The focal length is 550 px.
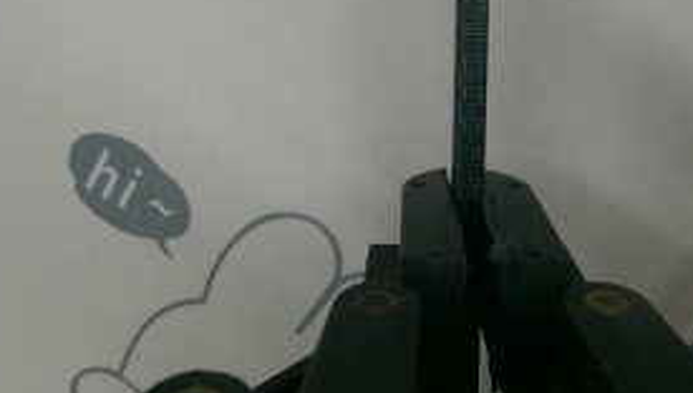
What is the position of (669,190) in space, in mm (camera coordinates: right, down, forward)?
(68, -1, 107)

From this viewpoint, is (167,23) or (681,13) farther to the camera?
(167,23)

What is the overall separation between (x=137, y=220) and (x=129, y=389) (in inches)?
1.56

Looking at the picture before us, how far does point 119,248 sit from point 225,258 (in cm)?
2.5

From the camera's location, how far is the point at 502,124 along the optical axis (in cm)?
11.4

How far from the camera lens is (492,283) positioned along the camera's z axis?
0.076m

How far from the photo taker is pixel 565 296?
0.068m

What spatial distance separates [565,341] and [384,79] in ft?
0.231

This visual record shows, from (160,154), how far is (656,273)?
0.112 m

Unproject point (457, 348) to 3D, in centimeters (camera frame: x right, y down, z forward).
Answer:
(1.5, 2.1, 7.3)

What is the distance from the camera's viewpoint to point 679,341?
58 millimetres

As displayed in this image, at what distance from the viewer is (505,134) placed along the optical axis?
0.114m

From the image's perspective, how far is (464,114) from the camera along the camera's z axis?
0.279 ft

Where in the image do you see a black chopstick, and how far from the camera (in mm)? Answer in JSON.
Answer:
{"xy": [472, 34], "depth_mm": 82}

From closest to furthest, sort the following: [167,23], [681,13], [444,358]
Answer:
1. [444,358]
2. [681,13]
3. [167,23]

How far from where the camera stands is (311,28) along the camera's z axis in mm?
121

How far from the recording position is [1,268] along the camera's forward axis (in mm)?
139

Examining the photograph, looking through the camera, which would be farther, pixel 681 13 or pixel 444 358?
pixel 681 13
